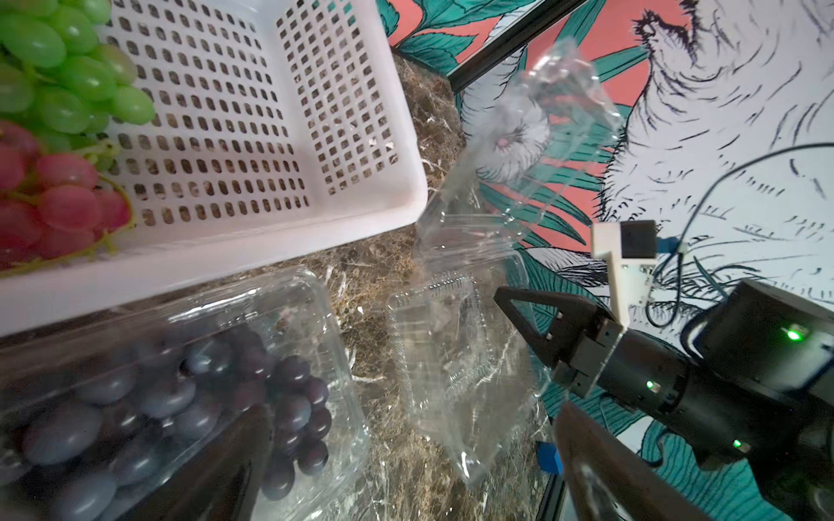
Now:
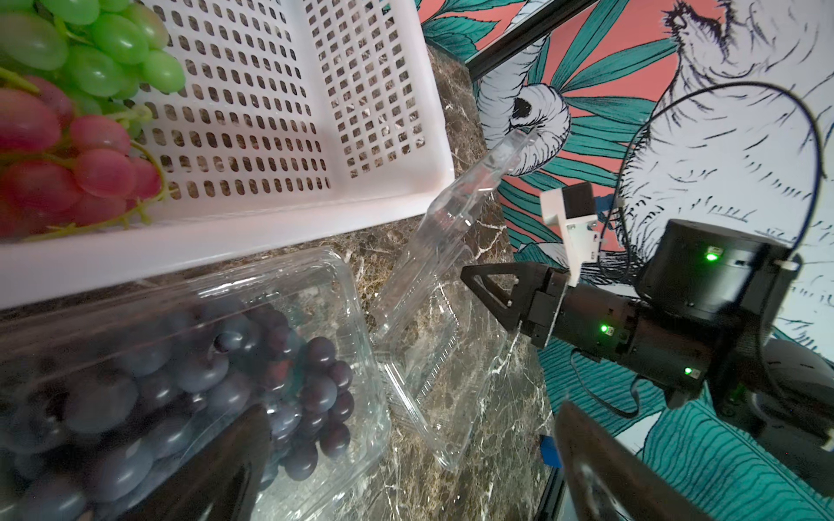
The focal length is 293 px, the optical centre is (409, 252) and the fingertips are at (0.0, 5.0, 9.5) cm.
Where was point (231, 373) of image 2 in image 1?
[199, 396]
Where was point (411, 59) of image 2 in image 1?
[380, 79]
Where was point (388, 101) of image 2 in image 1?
[362, 120]
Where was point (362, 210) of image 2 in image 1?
[341, 226]
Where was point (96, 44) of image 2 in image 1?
[64, 84]
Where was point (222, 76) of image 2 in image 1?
[197, 104]
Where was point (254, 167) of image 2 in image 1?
[230, 190]
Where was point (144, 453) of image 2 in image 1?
[107, 481]
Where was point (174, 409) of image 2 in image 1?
[141, 435]
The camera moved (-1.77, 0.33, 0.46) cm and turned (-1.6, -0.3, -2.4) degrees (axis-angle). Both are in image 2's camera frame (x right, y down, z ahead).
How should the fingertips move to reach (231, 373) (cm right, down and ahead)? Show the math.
Same point in image 1: (199, 396)
Lens distortion: small
Without the rotation = (199, 396) rotated by (1.6, 0.3, 2.4) degrees = (198, 377)
Disparity in x = 198 - 231 = -33 px
Pixels from centre = 198 - 409 = -211 px
Depth = (focal length * move right - pixels from centre * move ahead) / disparity = (293 * (-1.77) - (-211) * 0.46) / (-33) = (-518.61 - (-97.06)) / (-33) = -421.55 / (-33) = 12.8 cm
Right of the camera ≈ -7.8 cm
Down from the camera ≈ 4.9 cm
Offset = (right, down, depth) - fingertips = (-7.8, 4.9, 12.8) - (0.0, 5.0, 9.5) = (-7.8, -0.1, 3.3) cm
Between the fingers? no
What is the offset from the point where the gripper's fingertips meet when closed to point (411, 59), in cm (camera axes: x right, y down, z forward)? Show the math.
Same point in image 1: (380, 79)
Lens distortion: small
Without the rotation = (380, 79) rotated by (1.6, 0.3, 2.4) degrees = (389, 67)
Disparity in x = 389 - 411 = -22 px
Pixels from centre = 389 - 409 = -20 px
Depth = (focal length * move right - pixels from centre * move ahead) / disparity = (293 * (-1.77) - (-20) * 0.46) / (-22) = (-518.61 - (-9.2)) / (-22) = -509.41 / (-22) = 23.2 cm
Right of the camera ≈ 0.1 cm
Down from the camera ≈ -14.4 cm
Offset = (right, down, depth) - fingertips = (0.1, -14.4, 23.2) - (0.0, 5.0, 9.5) = (0.1, -19.4, 13.7) cm
Between the fingers? no
